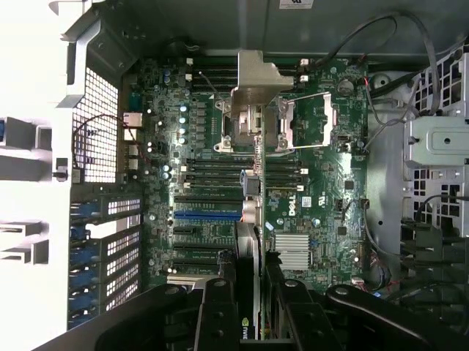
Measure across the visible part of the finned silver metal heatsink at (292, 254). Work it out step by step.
True size ≈ 4.5 cm
Opposite edges: (292, 234), (292, 270)
Size in the image = 270 - 234 = 36 px
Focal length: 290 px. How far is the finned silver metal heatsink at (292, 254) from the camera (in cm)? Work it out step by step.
Distance = focal length · true size / size in the image = 290 · 4.5 / 36 = 36.2 cm
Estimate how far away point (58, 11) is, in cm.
24.4
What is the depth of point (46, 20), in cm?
41.3
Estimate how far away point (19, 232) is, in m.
0.376
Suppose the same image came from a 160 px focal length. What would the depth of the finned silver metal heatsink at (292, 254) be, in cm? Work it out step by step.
Distance = focal length · true size / size in the image = 160 · 4.5 / 36 = 20.0 cm
